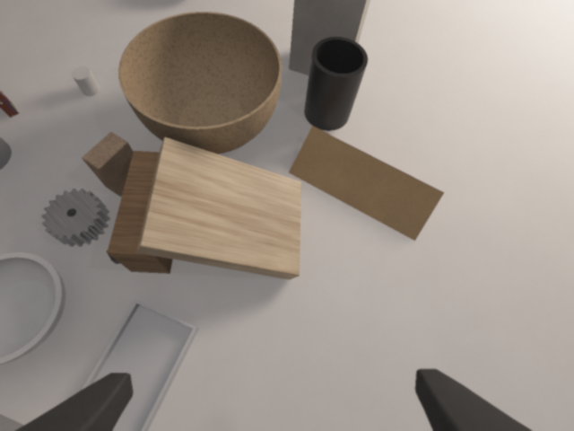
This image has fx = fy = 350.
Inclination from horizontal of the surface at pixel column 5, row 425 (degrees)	90
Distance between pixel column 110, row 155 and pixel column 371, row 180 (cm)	25
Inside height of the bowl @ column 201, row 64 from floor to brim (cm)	8
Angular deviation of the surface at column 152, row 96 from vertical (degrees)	30
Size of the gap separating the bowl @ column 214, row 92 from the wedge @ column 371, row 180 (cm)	4
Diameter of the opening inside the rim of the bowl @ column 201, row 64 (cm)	15
